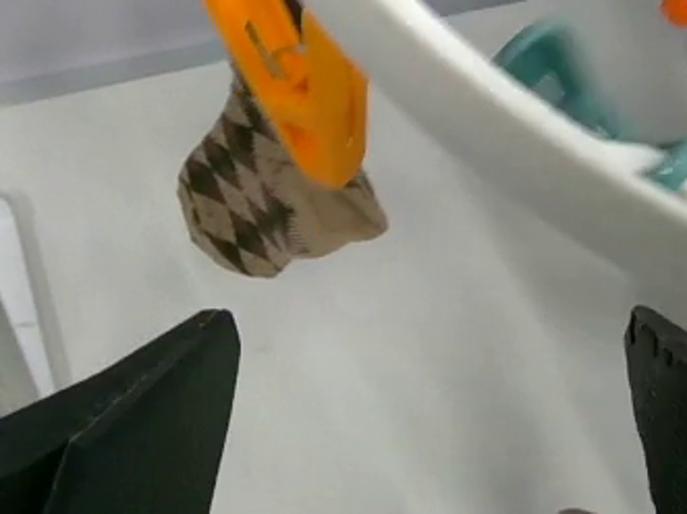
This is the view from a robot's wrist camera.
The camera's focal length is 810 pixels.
(1) Could you estimate how far the surface at [102, 220] is from the camera?
Solution: 23.0 inches
(2) Could you estimate how far the surface at [104, 77] is from the camera?
Solution: 25.3 inches
(3) Could you estimate how far the surface at [233, 282] is from the camera?
Solution: 22.6 inches
